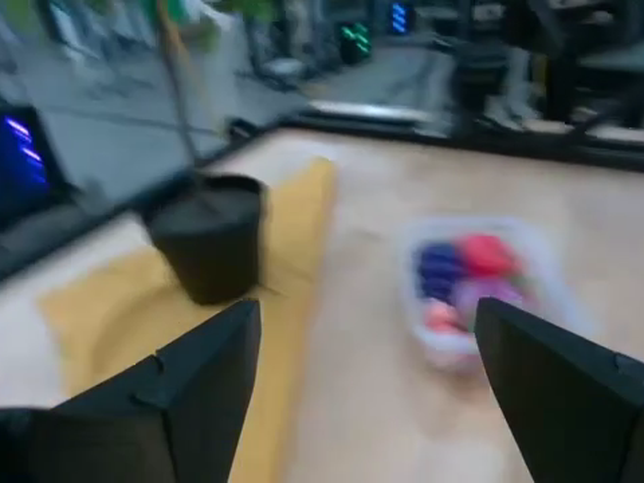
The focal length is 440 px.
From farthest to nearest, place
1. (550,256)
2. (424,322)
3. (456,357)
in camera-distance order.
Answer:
1. (550,256)
2. (424,322)
3. (456,357)

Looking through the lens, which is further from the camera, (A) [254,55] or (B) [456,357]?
(A) [254,55]

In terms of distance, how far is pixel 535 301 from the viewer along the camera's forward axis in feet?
1.181

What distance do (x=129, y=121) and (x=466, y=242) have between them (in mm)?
3577

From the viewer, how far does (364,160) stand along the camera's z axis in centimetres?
70.1

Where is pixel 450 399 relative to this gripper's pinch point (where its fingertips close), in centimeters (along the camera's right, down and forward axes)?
(8.2, 9.6, 20.7)

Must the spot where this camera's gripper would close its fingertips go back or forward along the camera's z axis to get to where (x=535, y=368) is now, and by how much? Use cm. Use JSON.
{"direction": "back", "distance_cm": 3.0}

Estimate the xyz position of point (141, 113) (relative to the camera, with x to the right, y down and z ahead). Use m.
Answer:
(-1.477, -1.049, 3.586)

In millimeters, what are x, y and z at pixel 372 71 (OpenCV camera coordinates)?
(439, -1479, 3783)

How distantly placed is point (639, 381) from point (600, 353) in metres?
0.010

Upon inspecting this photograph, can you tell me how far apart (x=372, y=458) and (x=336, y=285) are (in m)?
0.185

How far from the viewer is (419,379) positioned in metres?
0.334

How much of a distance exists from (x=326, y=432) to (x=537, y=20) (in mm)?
379

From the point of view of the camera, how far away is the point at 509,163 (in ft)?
2.147

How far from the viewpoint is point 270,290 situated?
0.437 m

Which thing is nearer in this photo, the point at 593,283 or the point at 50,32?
the point at 593,283

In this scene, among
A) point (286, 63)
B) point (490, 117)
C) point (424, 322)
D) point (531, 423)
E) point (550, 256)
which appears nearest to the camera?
point (531, 423)

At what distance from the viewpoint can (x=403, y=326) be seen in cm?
38.3

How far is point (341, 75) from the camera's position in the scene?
379.8 cm

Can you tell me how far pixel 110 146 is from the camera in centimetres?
295.2

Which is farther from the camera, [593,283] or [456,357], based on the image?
[593,283]

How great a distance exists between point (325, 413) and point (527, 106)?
2.941 feet

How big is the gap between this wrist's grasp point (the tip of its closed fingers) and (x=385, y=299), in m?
0.312

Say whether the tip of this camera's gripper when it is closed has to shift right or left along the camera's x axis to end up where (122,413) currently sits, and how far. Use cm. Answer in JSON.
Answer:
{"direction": "left", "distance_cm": 3.8}

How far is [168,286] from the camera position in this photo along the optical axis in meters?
0.453

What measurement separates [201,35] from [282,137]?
4.513 metres

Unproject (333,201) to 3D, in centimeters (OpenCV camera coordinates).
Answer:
(1.5, -5.3, 58.8)
